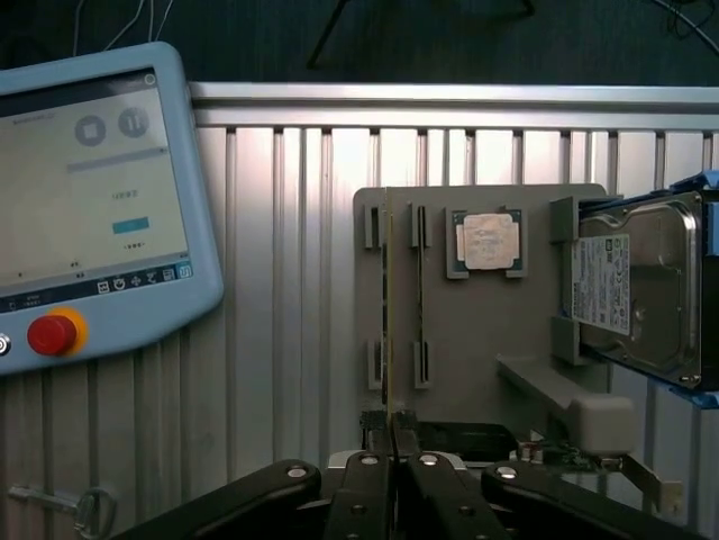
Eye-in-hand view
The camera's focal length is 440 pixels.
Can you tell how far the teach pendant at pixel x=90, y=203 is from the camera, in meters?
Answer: Close to 0.339 m.
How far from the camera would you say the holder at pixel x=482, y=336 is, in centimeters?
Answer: The holder at pixel x=482, y=336 sits about 36.3 cm away.
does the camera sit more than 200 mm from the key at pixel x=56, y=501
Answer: Yes.
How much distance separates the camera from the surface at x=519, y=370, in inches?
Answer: Roughly 13.1 in from the viewpoint.
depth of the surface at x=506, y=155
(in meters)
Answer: The depth is 0.366 m.
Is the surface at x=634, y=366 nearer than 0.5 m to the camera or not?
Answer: Yes.
